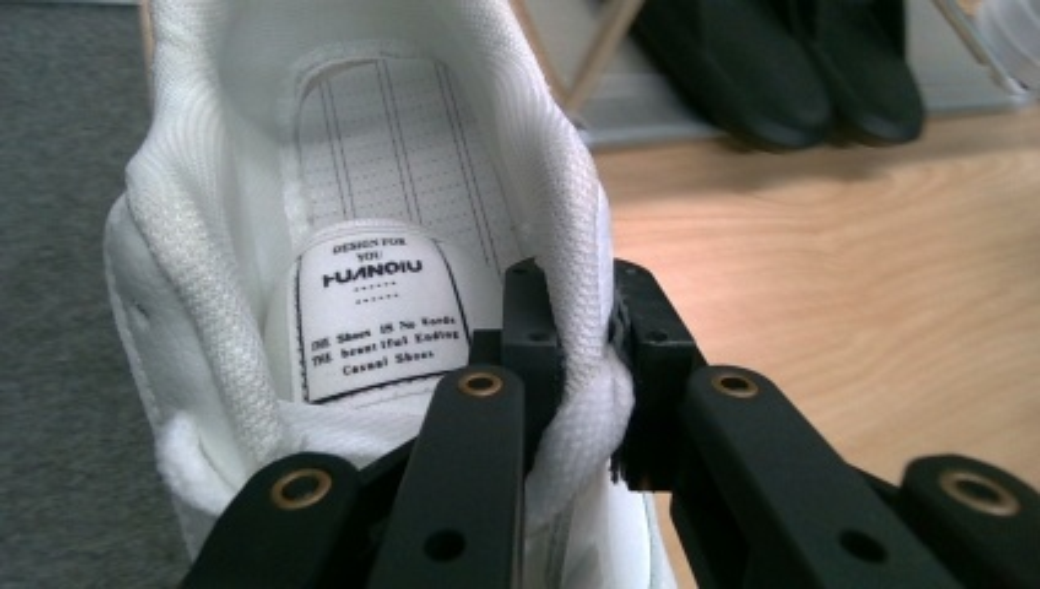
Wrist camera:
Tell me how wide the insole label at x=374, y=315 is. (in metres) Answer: The breadth of the insole label at x=374, y=315 is about 0.043 m.
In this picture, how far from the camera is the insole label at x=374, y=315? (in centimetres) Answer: The estimated depth of the insole label at x=374, y=315 from the camera is 13.4 cm.
